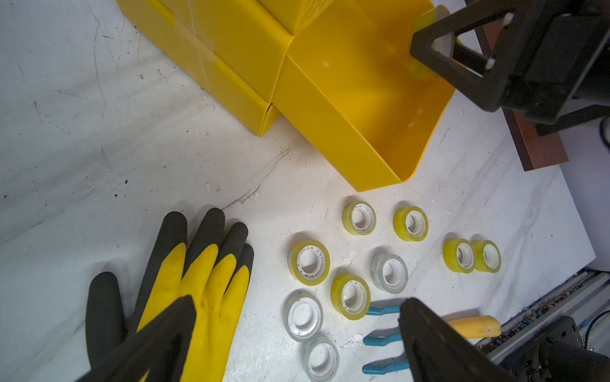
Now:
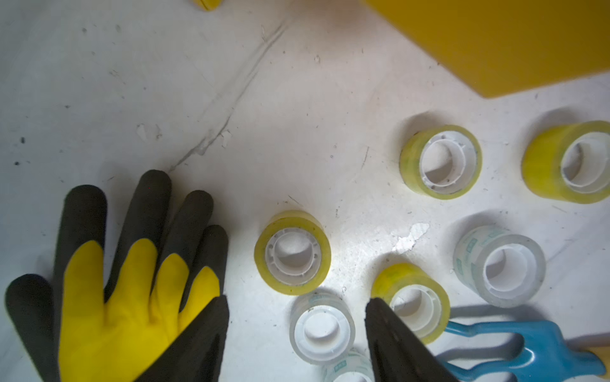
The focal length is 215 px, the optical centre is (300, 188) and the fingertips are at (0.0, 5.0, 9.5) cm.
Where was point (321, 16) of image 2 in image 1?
[307, 147]
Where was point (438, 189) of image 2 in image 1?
[360, 231]
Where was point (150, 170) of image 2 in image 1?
[213, 207]
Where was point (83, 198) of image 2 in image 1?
[176, 218]
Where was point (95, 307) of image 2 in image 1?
[176, 284]
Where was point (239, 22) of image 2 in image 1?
[270, 143]
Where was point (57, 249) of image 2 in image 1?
[154, 247]
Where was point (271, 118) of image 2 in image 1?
[281, 188]
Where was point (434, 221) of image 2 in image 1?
[359, 249]
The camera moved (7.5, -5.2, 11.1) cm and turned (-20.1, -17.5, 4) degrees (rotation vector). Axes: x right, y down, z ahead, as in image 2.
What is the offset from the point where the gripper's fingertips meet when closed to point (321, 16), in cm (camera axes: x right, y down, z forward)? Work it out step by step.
Match in image 1: (307, 147)
Lens distortion: small
Corrected for the turn = (307, 147) rotated by (20.1, 17.5, -4) degrees = (376, 50)
Shift in x = 376 − 321 = 55 px
Pixels from centre = 376 − 300 = 76 px
Depth = (focal length × move right − pixels from centre × move ahead) ÷ shift = (215 × 7.5 − 76 × 11.1) ÷ 55 = (1612.5 − 843.6) ÷ 55 = 768.9 ÷ 55 = 14.0 cm
Right of the camera ≈ 1.4 cm
Down from the camera ≈ -10.5 cm
Offset = (right, down, depth) − fingertips = (1.4, -10.5, 14.0) − (0.0, 5.0, 9.5) = (1.4, -15.5, 4.5) cm
Between the fingers? no
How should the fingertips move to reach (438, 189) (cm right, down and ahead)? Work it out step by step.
Match in image 1: (360, 231)
Lens distortion: small, but non-square pixels can throw off triangulation
Depth by eye ≈ 13.6 cm
Right of the camera = (x − centre x) × depth ÷ focal length = (438 − 300) × 13.6 ÷ 215 = 8.7 cm
Down from the camera = (y − centre y) × depth ÷ focal length = (189 − 188) × 13.6 ÷ 215 = 0.1 cm
Offset = (right, down, depth) − fingertips = (8.7, 0.1, 13.6) − (0.0, 5.0, 9.5) = (8.7, -4.9, 4.1) cm
Between the fingers? no
